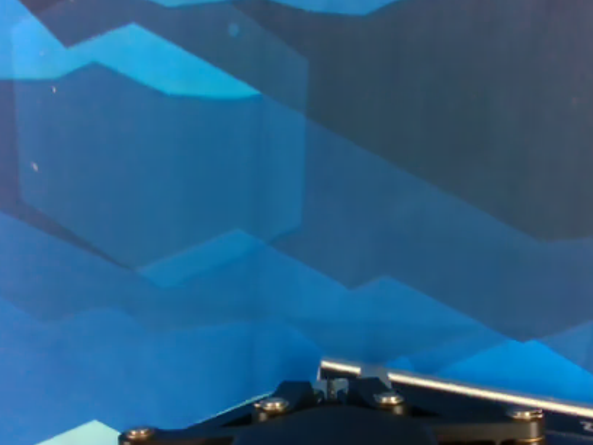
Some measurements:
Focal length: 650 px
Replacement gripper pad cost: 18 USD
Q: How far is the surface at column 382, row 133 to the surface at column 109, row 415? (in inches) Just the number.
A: 10.2
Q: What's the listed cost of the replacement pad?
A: 18 USD
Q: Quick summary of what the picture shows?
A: A wrist-camera view of a blue geometric-patterned surface, with part of a dark gripper at the bottom edge.
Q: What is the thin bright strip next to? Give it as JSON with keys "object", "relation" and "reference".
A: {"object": "thin bright strip", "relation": "next to", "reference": "dark gripper"}
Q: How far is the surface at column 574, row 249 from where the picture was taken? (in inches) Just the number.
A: 16.2
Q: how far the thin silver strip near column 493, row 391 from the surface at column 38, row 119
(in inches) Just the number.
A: 13.2
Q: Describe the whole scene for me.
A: The view is mostly a flat surface printed with overlapping angular shapes in shades of blue, from bright cyan to dark navy. At the bottom edge is a dark gripper with shiny metal screws or pins. A thin, bright metallic-looking strip runs at a slant near the lower right.
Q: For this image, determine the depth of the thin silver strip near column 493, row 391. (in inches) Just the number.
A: 17.2
